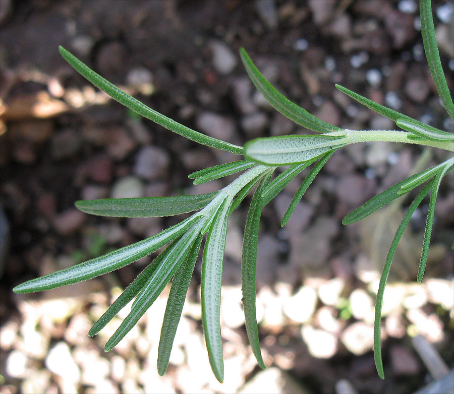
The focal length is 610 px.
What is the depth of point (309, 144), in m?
0.073
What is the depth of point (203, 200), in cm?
8.0
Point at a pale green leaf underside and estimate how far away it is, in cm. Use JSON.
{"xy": [145, 108], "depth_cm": 7.5}
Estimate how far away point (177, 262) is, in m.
0.078
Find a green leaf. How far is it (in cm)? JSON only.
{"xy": [386, 276], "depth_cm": 8.1}
